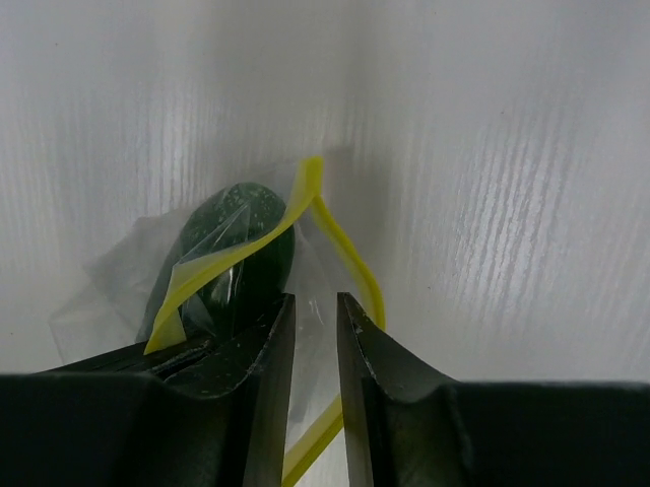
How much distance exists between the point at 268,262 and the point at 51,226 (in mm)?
113

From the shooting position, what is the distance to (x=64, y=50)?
15.4 centimetres

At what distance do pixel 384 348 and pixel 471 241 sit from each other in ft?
0.231

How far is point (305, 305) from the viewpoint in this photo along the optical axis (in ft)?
0.536

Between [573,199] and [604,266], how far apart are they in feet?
0.089

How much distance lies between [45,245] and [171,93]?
0.315 ft

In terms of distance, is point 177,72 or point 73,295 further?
point 73,295

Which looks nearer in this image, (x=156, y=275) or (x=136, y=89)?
(x=136, y=89)

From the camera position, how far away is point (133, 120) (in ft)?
0.515

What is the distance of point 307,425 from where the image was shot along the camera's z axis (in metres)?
0.181

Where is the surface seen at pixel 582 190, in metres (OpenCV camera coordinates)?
(0.087, -0.019, 0.134)

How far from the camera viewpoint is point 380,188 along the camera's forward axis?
0.480ft

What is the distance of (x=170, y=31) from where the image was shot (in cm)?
14.5

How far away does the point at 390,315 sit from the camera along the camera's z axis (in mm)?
159

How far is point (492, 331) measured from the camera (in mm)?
153

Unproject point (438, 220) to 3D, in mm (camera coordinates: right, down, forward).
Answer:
(41, -10, 145)

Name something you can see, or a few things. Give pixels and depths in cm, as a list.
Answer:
- fake food (266, 268): 13.7 cm

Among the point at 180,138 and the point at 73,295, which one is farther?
the point at 73,295
